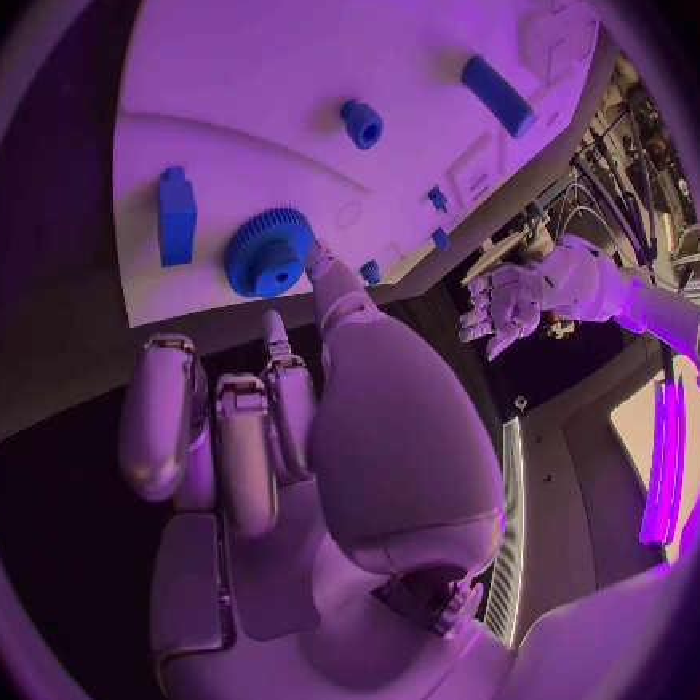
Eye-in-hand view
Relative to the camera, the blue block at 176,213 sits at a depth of 5.0 cm.
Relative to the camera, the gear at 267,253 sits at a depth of 11.4 cm.
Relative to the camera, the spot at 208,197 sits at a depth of 7.6 cm.
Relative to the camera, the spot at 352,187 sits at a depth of 12.9 cm.
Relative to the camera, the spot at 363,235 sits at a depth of 19.1 cm.
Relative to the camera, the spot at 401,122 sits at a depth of 9.7 cm.
